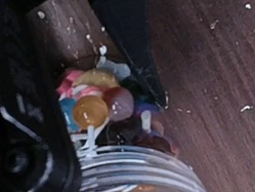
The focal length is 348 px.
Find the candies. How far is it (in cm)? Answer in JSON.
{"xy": [93, 111], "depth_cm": 13.8}
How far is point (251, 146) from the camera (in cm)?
22.7
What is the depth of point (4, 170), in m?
0.046
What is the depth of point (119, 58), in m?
0.199
